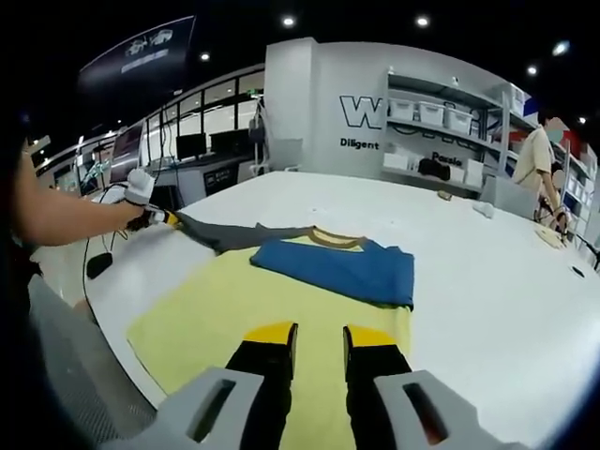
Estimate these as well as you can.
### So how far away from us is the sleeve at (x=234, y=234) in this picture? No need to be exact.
44 centimetres

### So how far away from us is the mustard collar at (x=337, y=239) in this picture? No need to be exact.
43 centimetres

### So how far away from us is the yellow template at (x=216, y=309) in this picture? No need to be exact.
24 centimetres

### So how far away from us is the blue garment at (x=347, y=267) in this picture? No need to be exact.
33 centimetres

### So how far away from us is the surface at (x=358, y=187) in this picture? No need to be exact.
88 centimetres

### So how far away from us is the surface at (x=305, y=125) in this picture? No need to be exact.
225 centimetres

